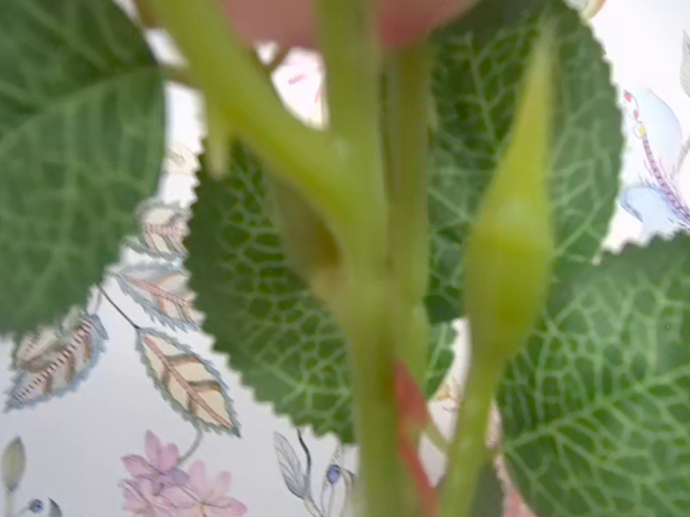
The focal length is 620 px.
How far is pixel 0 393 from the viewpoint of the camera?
486 mm

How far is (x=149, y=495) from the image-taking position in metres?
0.484

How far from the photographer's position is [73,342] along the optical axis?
48.5 cm

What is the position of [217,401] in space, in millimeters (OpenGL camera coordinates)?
(-94, -103, -483)

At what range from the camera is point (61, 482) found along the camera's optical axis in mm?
486

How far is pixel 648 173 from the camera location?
1.552 feet

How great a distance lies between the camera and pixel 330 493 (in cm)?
47.9

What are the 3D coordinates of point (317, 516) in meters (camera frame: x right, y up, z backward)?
(-0.020, -0.188, -0.480)

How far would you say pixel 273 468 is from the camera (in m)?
0.482

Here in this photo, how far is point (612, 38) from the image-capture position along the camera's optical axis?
0.473 m

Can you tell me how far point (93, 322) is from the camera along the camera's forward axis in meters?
0.484
